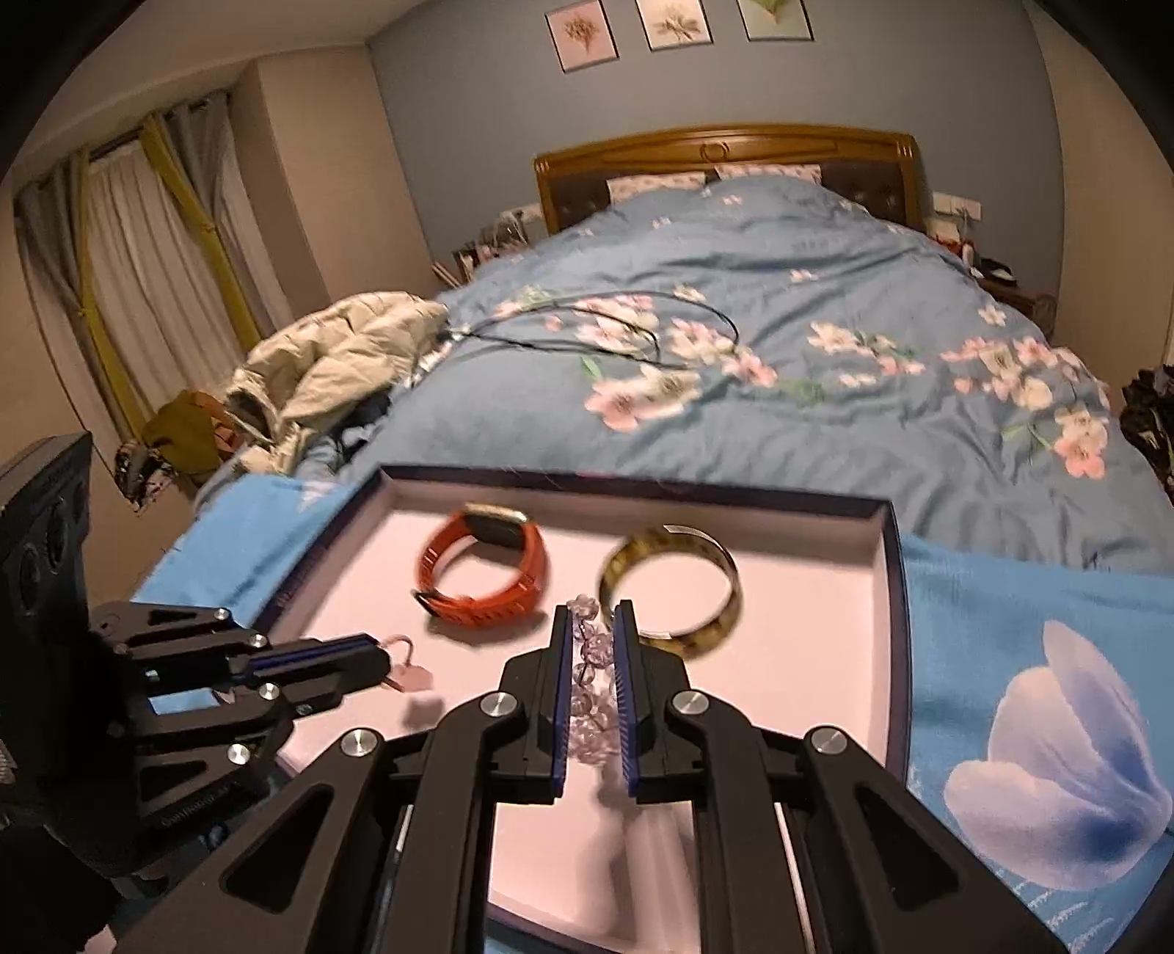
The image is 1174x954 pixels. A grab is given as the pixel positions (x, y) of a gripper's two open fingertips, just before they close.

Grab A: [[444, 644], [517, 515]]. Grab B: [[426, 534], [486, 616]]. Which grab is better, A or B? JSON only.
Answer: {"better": "A", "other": "finger_hits_object"}

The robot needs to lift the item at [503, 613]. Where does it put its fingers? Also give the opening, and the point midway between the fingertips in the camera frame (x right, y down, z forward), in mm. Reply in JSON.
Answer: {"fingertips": [[408, 621], [555, 528]], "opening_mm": 90, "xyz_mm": [-54, 33, 220]}

